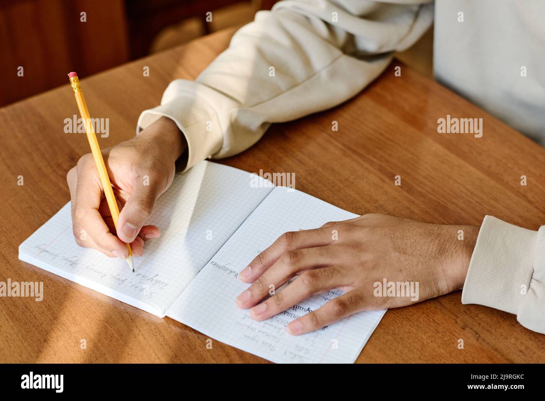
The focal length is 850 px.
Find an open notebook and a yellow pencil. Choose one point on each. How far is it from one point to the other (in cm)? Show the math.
Open notebook: pixel (210, 262), depth ≈ 72.5 cm
Yellow pencil: pixel (97, 159), depth ≈ 72.4 cm
Offset in the image plane ≈ 13.1 cm
Depth offset = 72.5 − 72.4 = 0.1 cm
Straight-line distance = √(offset in the image plane² + depth offset²) = √(13.1² + 0.1²) = 13.1 cm
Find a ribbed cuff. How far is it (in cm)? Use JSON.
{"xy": [499, 266], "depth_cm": 69.2}
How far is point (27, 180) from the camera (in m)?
0.811
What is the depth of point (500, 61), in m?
0.899
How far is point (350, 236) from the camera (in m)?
0.722
